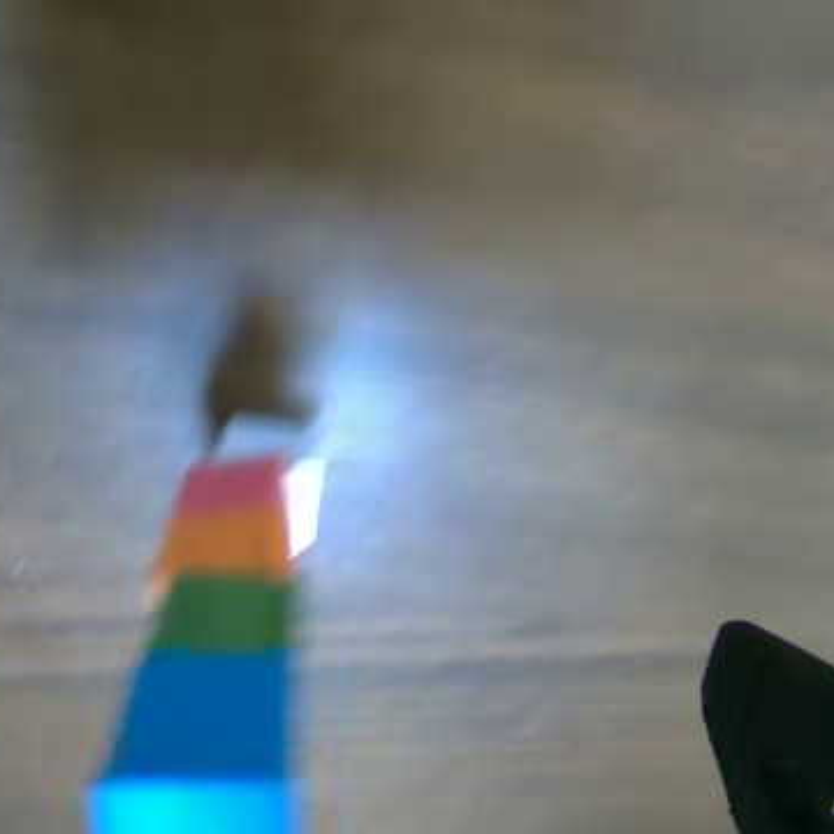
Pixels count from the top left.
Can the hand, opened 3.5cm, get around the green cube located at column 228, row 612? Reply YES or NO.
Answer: YES.
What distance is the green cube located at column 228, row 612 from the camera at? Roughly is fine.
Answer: 14cm.
